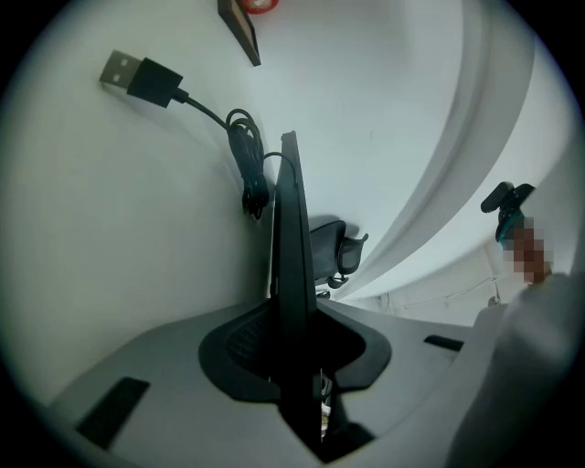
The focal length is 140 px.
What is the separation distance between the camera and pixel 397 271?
44.77 inches

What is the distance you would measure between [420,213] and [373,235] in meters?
0.33

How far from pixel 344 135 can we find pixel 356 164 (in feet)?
0.40

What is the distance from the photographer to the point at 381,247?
101.8 cm

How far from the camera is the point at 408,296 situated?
2476mm

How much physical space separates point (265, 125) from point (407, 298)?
3.92 metres

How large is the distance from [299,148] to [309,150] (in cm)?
3.2

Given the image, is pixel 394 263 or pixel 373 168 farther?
pixel 394 263

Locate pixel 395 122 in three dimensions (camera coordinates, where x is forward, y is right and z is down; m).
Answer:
(0.294, 0.303, -0.332)

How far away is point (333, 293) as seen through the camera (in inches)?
126.65

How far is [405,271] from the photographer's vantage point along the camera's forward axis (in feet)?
3.85

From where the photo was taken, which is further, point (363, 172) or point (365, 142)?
point (363, 172)

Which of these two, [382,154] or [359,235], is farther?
[359,235]

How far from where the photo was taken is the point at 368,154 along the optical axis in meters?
0.40

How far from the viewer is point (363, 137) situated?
35.1cm

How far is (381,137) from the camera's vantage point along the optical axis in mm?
343

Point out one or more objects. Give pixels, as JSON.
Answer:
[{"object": "keyboard", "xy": [292, 248]}]

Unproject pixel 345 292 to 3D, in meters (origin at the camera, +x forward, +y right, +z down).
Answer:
(2.774, 1.101, 1.334)
